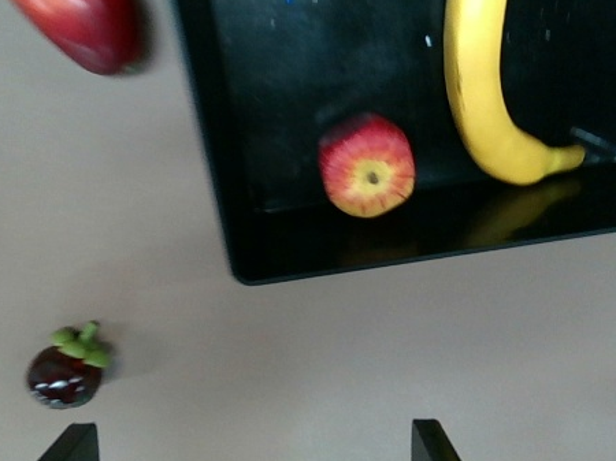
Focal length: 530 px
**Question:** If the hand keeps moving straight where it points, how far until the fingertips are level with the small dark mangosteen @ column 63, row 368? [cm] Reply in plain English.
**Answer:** Moving straight along its axis, the tool tip reaches the level of the small dark mangosteen @ column 63, row 368 after 26.8cm.

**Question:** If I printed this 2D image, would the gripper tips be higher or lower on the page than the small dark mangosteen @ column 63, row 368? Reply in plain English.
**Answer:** The gripper tips are lower in the 2D image.

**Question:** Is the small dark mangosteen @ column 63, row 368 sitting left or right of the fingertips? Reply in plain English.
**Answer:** In the photo, the small dark mangosteen @ column 63, row 368 is found to the left of the gripper.

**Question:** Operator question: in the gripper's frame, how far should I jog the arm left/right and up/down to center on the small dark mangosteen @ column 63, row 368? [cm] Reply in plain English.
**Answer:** Aligning the claw with the small dark mangosteen @ column 63, row 368 in the gripper frame takes 17.9cm left and 7.4cm down.

